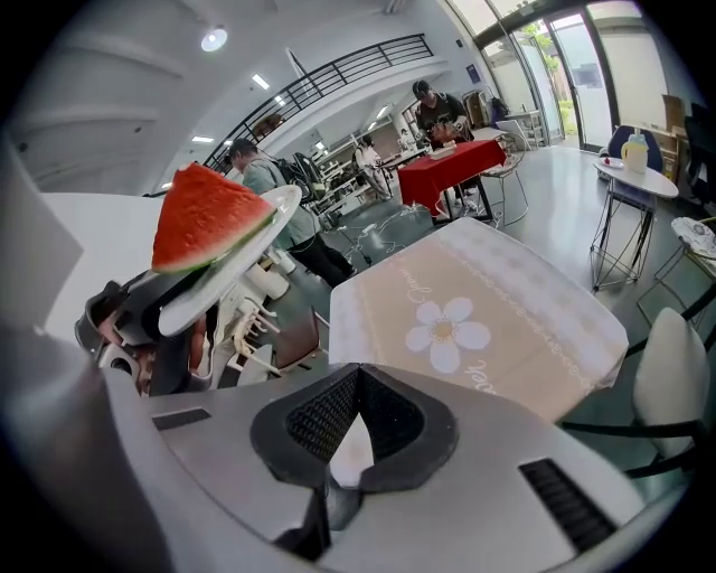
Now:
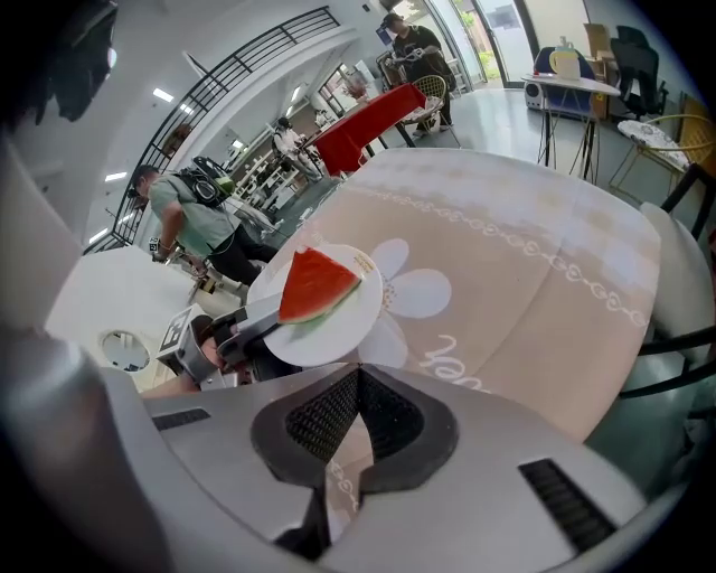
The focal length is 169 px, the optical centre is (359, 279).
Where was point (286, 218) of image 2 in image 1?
[349, 227]
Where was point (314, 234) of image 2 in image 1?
[402, 269]
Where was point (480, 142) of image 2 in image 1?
[548, 205]
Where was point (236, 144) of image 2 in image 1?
[319, 146]
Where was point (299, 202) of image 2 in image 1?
[364, 215]
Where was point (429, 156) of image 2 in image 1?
[500, 240]
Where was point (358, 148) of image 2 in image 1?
[438, 191]
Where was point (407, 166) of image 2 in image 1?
[483, 242]
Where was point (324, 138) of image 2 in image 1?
[408, 172]
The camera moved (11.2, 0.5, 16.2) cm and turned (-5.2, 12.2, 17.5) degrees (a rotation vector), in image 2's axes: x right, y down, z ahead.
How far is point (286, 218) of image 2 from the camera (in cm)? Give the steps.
Same point in image 1: (349, 227)
Lens distortion: small
Without the rotation = (349, 227) rotated by (5.2, -12.2, -17.5) degrees = (292, 219)
Parallax in x = 292 − 286 = 6 px, too small to triangulate
Depth by eye ≈ 306.4 cm
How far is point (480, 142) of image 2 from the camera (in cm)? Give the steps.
Same point in image 1: (548, 205)
Lens distortion: too large to triangulate
Depth by eye ≈ 123.1 cm
